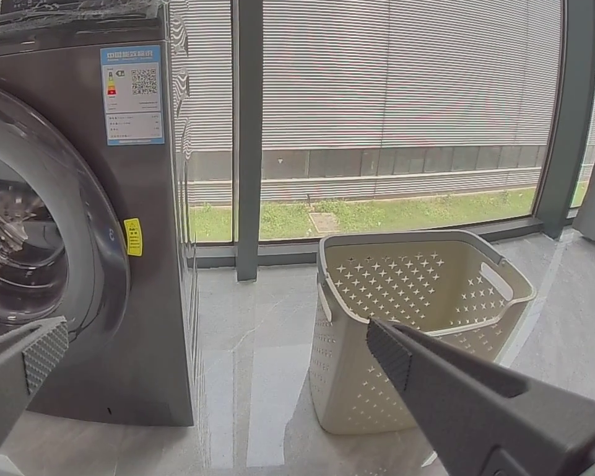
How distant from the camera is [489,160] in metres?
1.28

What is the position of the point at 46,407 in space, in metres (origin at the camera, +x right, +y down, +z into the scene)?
(-0.486, 0.394, 0.527)

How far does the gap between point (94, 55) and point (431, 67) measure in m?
1.06

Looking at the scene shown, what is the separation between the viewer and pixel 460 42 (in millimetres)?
966

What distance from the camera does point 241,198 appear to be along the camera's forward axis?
36.41 inches

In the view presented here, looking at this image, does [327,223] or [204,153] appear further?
[327,223]

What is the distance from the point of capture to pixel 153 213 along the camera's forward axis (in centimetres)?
36.1

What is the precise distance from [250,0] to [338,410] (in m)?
0.94

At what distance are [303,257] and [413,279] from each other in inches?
19.33

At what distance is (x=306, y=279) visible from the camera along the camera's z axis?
1131mm

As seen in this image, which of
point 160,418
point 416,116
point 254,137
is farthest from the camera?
point 416,116

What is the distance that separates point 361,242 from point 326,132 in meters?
0.45

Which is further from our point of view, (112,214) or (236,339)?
(236,339)

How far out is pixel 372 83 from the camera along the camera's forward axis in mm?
956

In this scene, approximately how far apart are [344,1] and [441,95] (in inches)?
18.81

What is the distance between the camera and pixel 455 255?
0.75 m

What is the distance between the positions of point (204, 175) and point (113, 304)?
64.4 centimetres

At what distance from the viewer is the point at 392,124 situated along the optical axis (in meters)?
1.05

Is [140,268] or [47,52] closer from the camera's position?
[47,52]

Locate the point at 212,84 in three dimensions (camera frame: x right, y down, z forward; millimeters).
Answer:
(-240, -453, 861)

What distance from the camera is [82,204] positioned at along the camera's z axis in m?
0.34

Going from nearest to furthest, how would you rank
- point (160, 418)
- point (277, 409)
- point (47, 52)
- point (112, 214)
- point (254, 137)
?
point (47, 52)
point (112, 214)
point (160, 418)
point (277, 409)
point (254, 137)

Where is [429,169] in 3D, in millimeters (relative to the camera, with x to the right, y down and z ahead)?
(504, -237, 1203)
